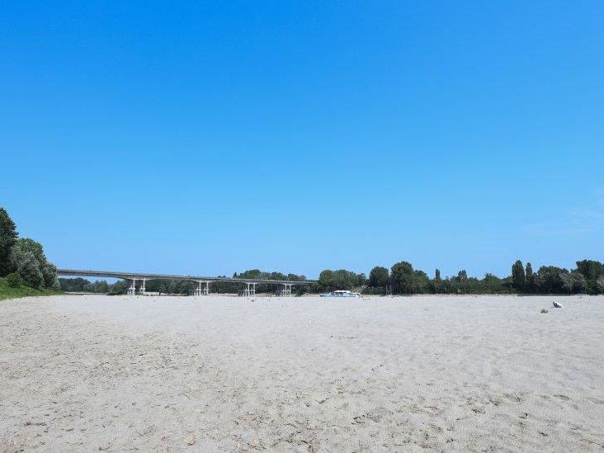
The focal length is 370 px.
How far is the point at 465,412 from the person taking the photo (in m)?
5.94

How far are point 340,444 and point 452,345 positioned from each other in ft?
24.0

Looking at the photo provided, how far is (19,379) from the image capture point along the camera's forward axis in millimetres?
7836

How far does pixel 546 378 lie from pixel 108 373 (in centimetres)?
947

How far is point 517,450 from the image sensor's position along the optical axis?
15.4ft

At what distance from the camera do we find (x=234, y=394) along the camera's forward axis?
7.08 metres

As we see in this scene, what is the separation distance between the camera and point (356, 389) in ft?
23.6

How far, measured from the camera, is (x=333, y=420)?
5802 mm

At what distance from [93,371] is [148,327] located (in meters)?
7.84

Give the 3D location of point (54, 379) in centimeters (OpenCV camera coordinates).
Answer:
(-558, 345, 787)

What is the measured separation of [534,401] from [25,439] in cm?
791

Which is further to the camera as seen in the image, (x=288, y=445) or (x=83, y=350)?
(x=83, y=350)

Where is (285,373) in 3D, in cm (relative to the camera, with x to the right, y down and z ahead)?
(-40, 339, 844)

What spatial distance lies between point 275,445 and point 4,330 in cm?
1593

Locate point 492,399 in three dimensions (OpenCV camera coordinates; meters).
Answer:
(3.20, 2.94, 6.43)

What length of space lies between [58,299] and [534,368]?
5166cm

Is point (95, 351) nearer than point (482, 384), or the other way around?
point (482, 384)

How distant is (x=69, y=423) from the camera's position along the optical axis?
18.4 ft

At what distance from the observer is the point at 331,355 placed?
10238 millimetres

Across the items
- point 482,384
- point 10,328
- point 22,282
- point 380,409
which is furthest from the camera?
point 22,282

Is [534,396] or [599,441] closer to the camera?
[599,441]

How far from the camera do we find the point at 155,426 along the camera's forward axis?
5.57m

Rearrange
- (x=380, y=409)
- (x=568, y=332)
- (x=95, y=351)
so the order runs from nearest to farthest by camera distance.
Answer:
(x=380, y=409) → (x=95, y=351) → (x=568, y=332)
